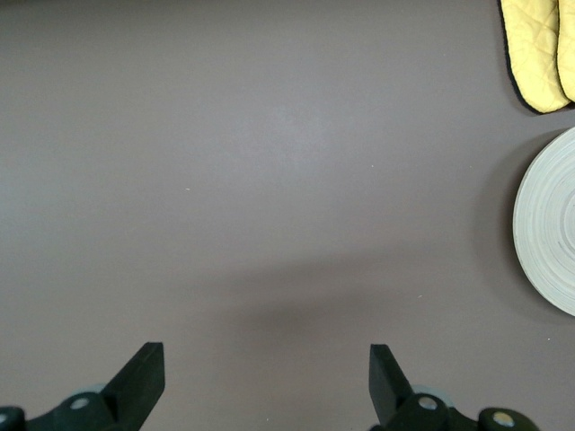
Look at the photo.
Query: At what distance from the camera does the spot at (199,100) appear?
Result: 20.4 in
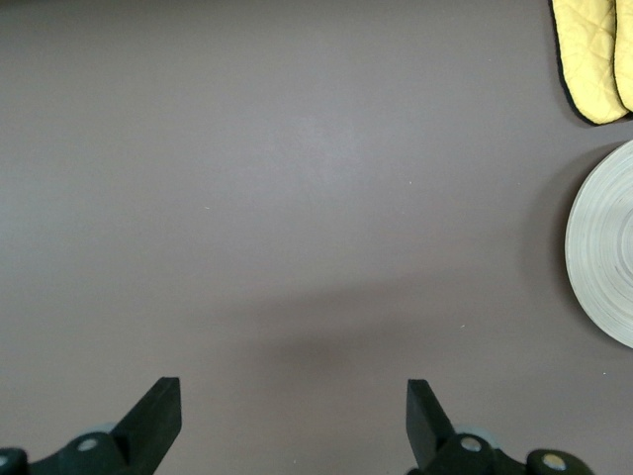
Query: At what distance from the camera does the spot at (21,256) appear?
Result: 21.3 in
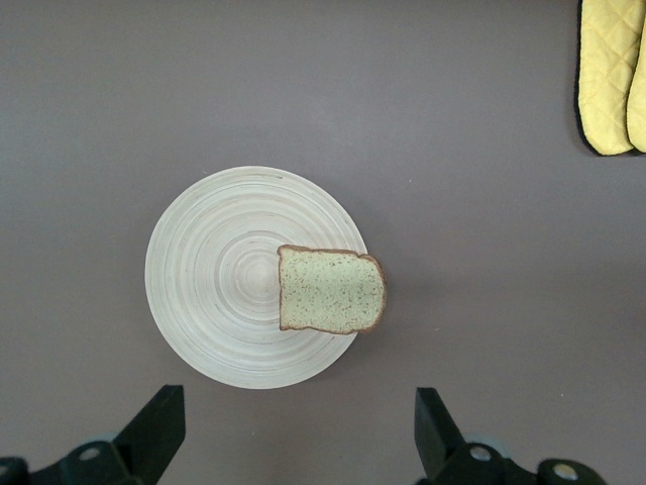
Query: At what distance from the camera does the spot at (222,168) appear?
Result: 21.1 in
